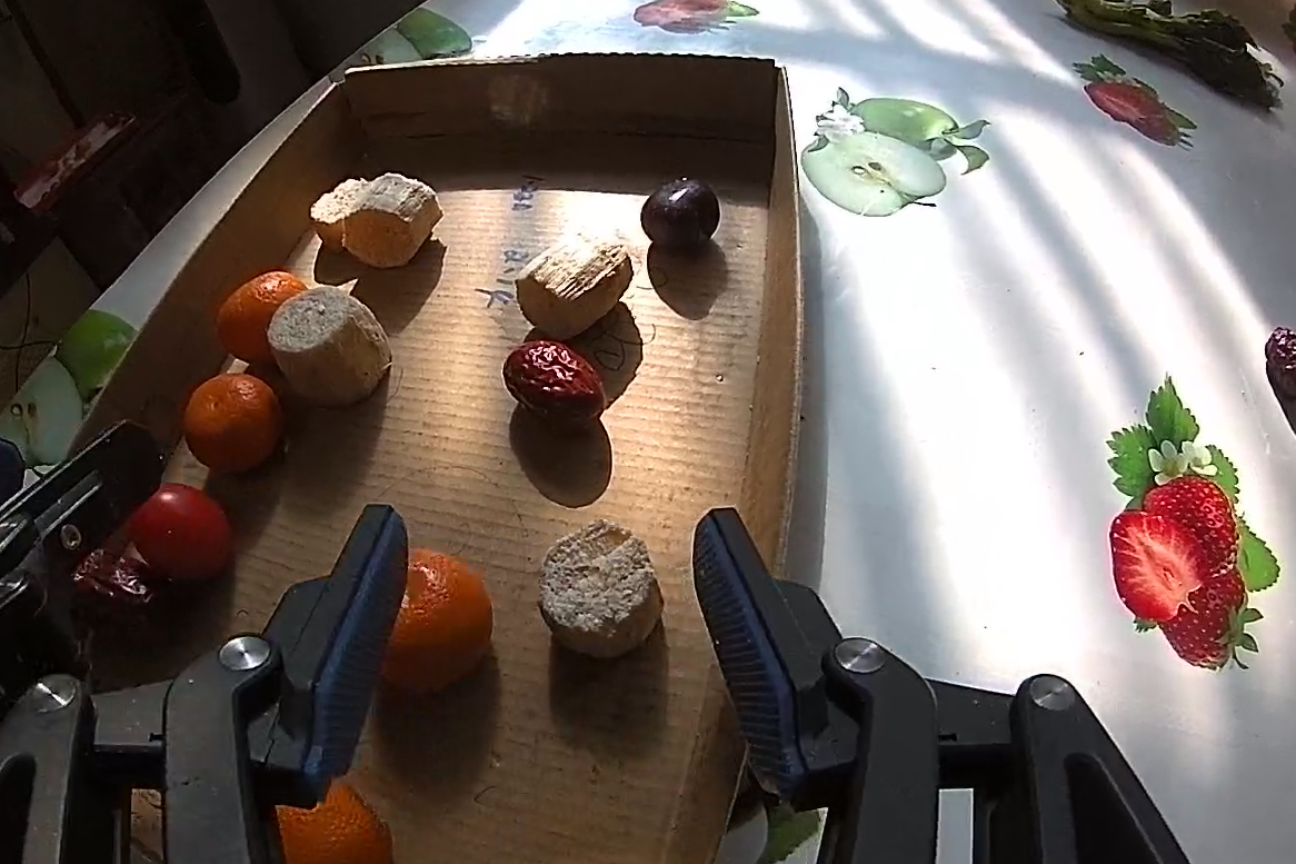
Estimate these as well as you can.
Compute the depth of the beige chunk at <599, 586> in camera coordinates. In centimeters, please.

Close to 14.2 cm.

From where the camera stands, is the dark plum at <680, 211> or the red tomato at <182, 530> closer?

It's the red tomato.

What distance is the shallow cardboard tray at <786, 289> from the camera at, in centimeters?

Roughly 17.8 cm from the viewpoint.

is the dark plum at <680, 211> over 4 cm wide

no

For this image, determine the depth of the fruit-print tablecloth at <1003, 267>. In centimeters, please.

Its depth is about 20.1 cm.

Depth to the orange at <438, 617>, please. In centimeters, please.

It's about 14.1 cm away.

